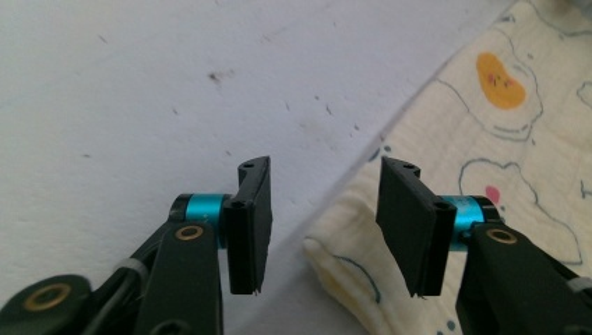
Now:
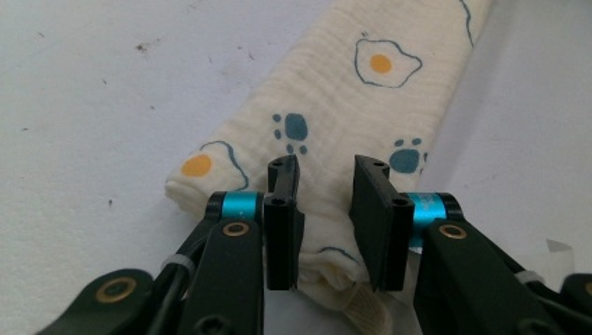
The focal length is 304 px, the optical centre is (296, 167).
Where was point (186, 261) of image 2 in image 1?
on the gripper
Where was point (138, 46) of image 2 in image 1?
[211, 75]
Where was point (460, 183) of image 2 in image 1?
hidden
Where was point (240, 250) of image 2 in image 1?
on the gripper
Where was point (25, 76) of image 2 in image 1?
[85, 88]
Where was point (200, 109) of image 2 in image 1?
[279, 164]
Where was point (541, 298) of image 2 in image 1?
on the gripper
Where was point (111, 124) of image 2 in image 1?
[183, 166]
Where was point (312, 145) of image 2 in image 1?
hidden
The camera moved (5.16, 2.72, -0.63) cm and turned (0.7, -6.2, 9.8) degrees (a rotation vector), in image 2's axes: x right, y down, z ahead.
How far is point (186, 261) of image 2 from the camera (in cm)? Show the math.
In image 1: it moves with the camera, so can't triangulate
Estimated depth ≈ 6.6 cm
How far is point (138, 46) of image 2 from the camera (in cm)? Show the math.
In image 1: (211, 75)
Lens distortion: small
Without the rotation = (211, 75) rotated by (-0.7, 6.2, -9.8) degrees = (232, 94)
Disparity in x = 232 − 138 = 94 px
Pixels from centre = 232 − 296 = -64 px
Depth = (focal length × move right − pixels from centre × move ahead) ÷ disparity = (304 × 5.16 − (-64) × (-0.63)) ÷ 94 = (1568.64 − 40.32) ÷ 94 = 1528.32 ÷ 94 = 16.3 cm
